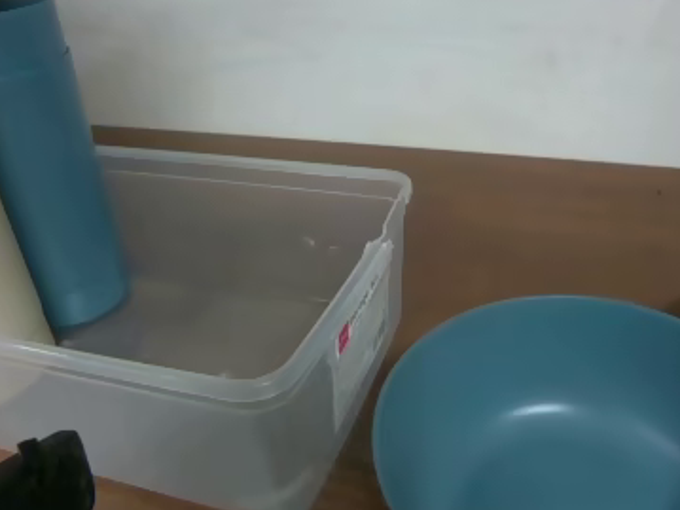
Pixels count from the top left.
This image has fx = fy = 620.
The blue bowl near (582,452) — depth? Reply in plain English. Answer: About 288mm.
